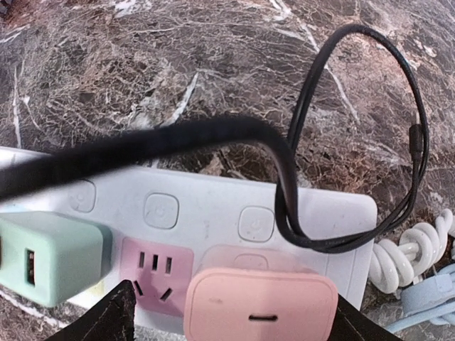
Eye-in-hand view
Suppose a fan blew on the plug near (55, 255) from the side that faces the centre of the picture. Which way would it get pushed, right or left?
Left.

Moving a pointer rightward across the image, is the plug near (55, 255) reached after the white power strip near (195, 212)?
No.

